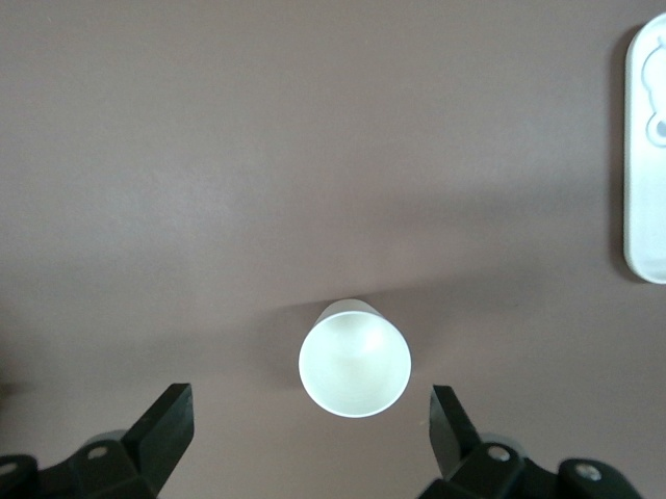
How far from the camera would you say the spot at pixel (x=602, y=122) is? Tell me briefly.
Maybe 34.0 cm.
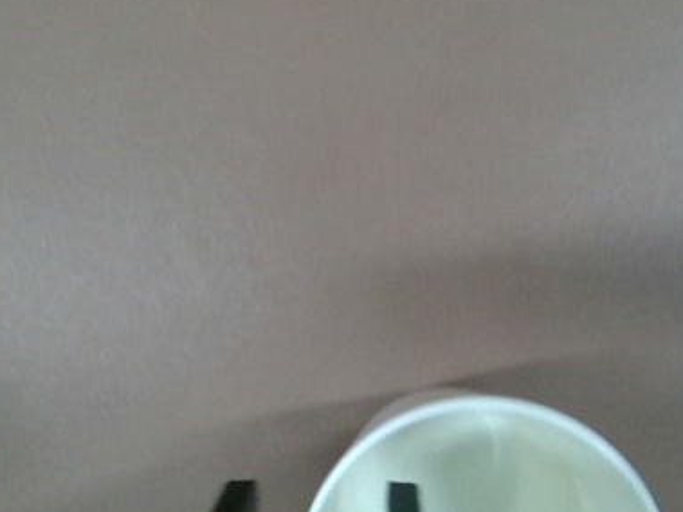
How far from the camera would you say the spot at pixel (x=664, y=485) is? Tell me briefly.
Maybe 21.8 cm.
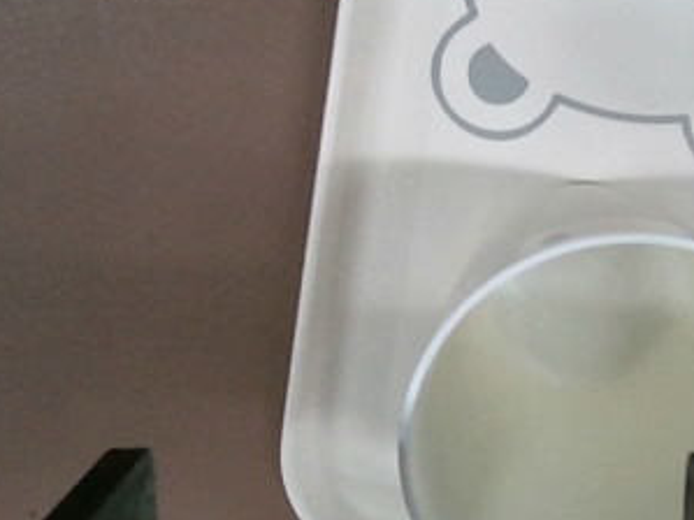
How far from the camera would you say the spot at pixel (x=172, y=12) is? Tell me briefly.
Maybe 22.3 cm.
